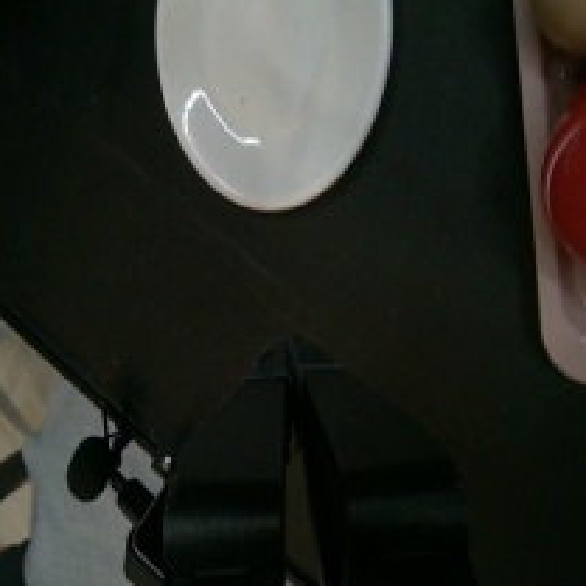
In this picture, how far from the camera is pixel (354, 363) (inches)? Just the number.
Answer: 8.0
Please report the distance between the lens and pixel (393, 503). (Unit: inches) Just the number.
Answer: 2.8
How far apart are pixel (354, 363) and pixel (393, 503) in real space, point to point (inches)? Just the number.
Answer: 5.2
How far away does pixel (402, 517) sit from the point where this was shot (inches)? Just the number.
Answer: 2.8
